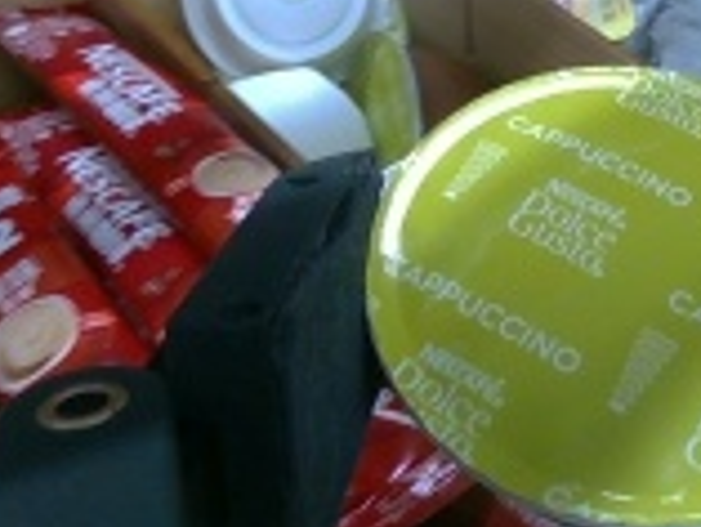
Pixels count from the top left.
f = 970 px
Depth of the point at (631,337) from the viewer, in metres? Round it.

Approximately 0.08 m.

Measure the yellow-green cappuccino capsule seen at (631,292) to the point at (55,270), straight line. (Unit: metres) Round it.

About 0.12 m apart.

In this picture, how far from the camera is the yellow-green cappuccino capsule seen at (631,292), in metres? Round it.

Estimated at 0.08 m.

From the point at (323,11), how far is the point at (314,511), in metres? Round it.

About 0.18 m.

Say the depth of the point at (676,42). (Unit: metres) Round it.

The point at (676,42) sits about 0.22 m away.

Relative to the camera, is the point at (314,511) nearer than the point at (91,189)? Answer yes or no.

yes

distance camera the point at (685,448)
(Unit: metres) Round it.

0.07 m from the camera.

Under 0.42 m from the camera, the point at (323,11)? Answer yes or no.

yes

